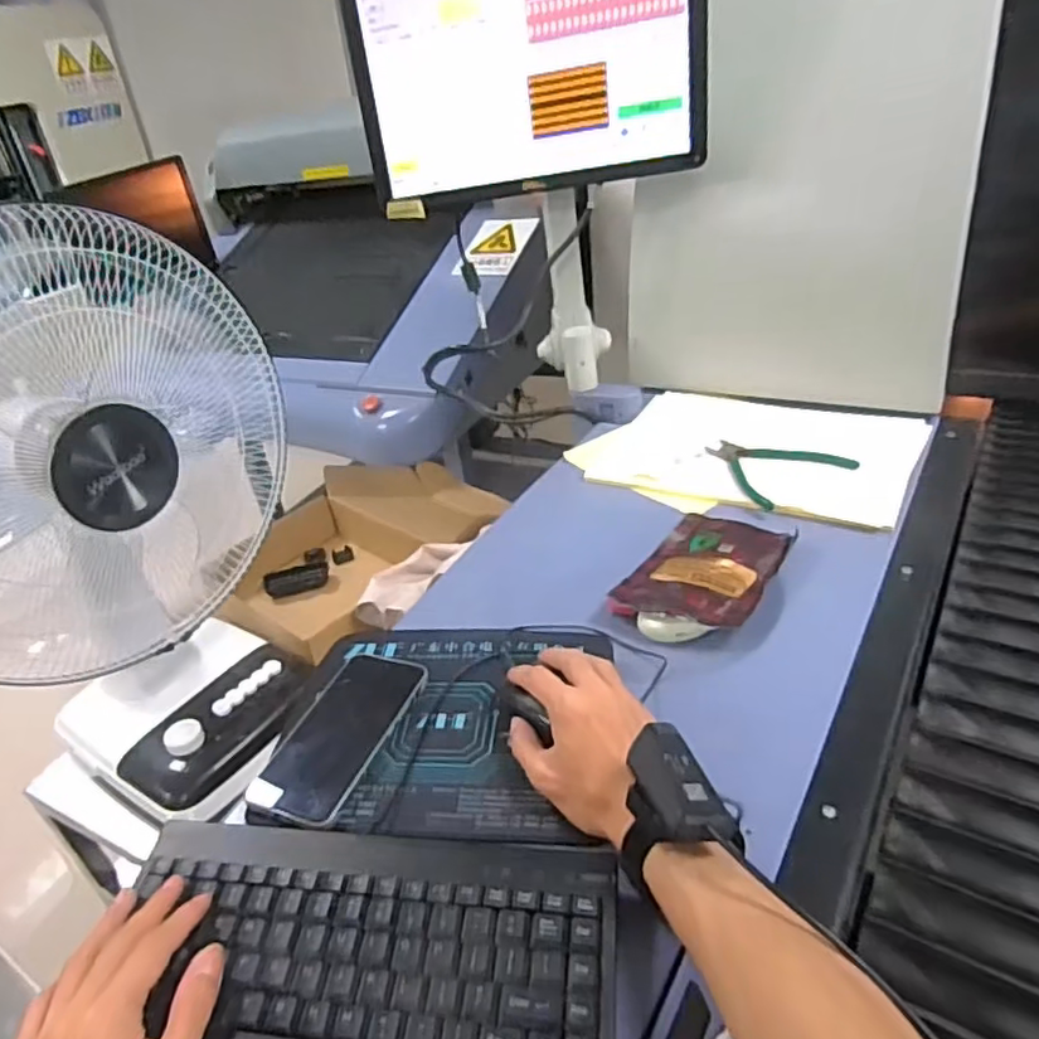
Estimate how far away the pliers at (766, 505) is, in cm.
80.5
